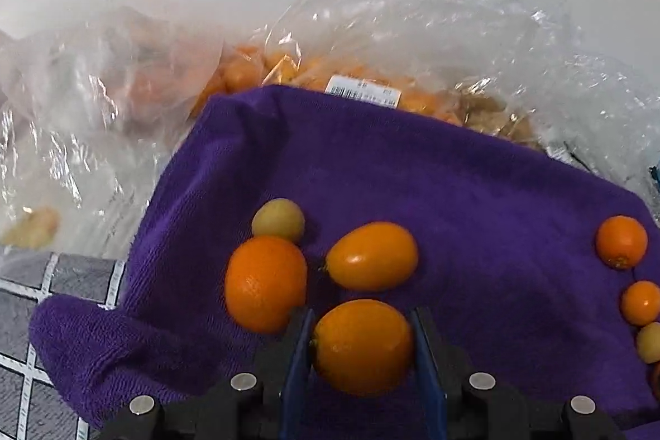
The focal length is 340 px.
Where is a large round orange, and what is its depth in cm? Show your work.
Position in the image: (266, 278)
Opposite edges: (266, 235), (266, 333)
Size in pixels = 333 − 235 = 98 px
Real size ≈ 3.7 cm
Depth = focal length × real size / size in pixels = 340 × 3.7 / 98 = 12.8 cm
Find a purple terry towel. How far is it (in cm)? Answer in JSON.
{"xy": [511, 276], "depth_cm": 18.6}
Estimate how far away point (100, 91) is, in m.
0.164
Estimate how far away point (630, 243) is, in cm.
18.8
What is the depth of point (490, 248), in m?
0.197
